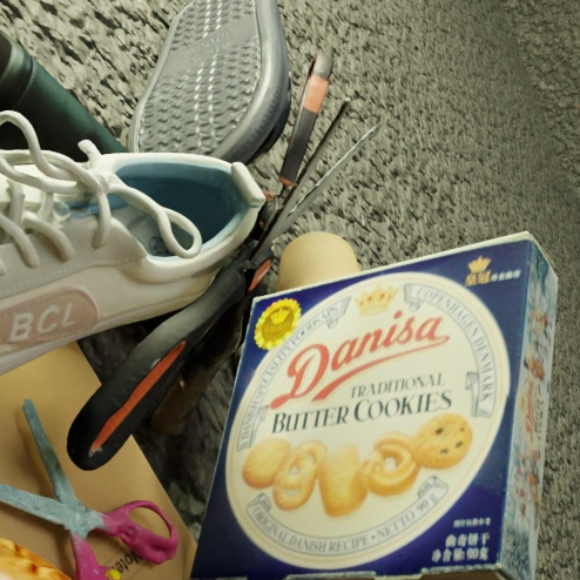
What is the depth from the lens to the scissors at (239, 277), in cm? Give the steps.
Edge pixels: (375, 132), (67, 444)
Actual size across the view ≈ 21.4 cm
Size in the image = √((375 - 67)² + (444 - 132)²) = 438 px
Focal length ≈ 1080 px
Depth = focal length × actual size / size in the image = 1080 × 21.4 / 438 = 52.8 cm
